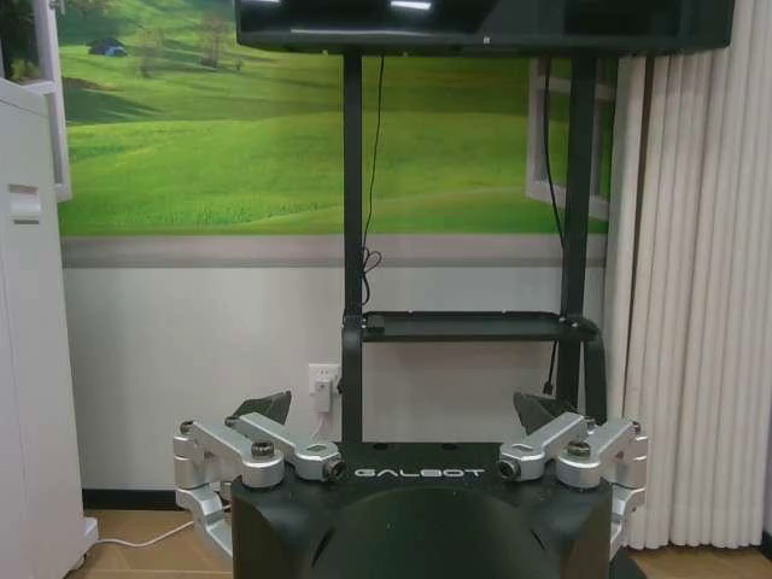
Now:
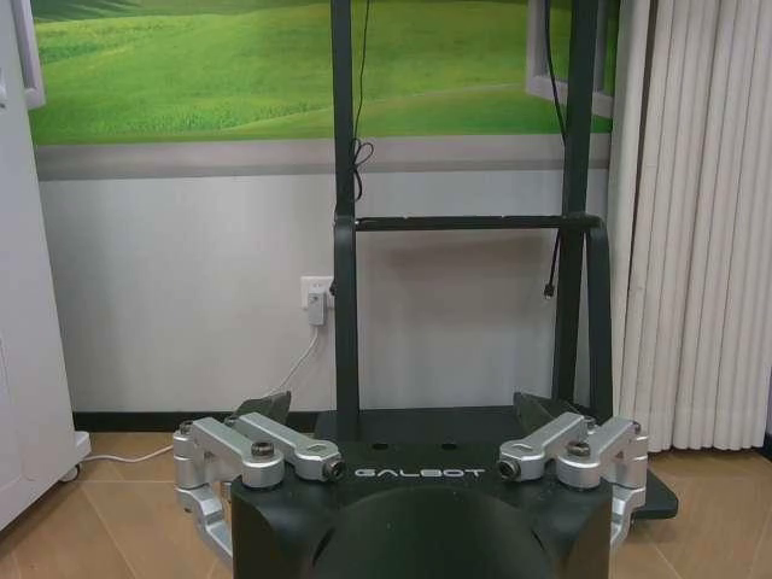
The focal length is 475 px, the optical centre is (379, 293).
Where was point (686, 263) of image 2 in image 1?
[681, 365]
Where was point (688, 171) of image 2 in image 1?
[680, 280]
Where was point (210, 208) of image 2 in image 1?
[223, 297]
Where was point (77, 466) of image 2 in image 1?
[85, 555]
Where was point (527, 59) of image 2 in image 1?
[527, 165]
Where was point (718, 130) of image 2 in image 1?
[708, 243]
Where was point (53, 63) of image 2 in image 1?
[81, 161]
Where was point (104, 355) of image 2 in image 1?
[115, 433]
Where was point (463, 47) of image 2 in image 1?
[467, 153]
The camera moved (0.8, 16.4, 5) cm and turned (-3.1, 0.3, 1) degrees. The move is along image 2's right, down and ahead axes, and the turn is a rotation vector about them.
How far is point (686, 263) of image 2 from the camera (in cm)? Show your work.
In image 1: (681, 365)
Lens distortion: small
Without the rotation = (681, 365) rotated by (3.1, -0.3, -1) degrees = (677, 334)
Disparity in y = 334 - 263 = 71 px
Pixels from centre = 334 - 293 = 41 px
Depth = (focal length * move down - pixels from centre * move ahead) / disparity = (475 * 16.4 - 41 * 5) / 71 = (7790 - 205) / 71 = 7585 / 71 = 106.8 cm
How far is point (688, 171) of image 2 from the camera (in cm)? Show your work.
In image 1: (680, 280)
Lens distortion: small
Without the rotation = (680, 280) rotated by (3.1, -0.3, -1) degrees = (677, 249)
Disparity in y = 249 - 171 = 78 px
Pixels from centre = 249 - 293 = -44 px
Depth = (focal length * move down - pixels from centre * move ahead) / disparity = (475 * 16.4 - (-44) * 5) / 78 = (7790 - (-220)) / 78 = 8010 / 78 = 102.7 cm
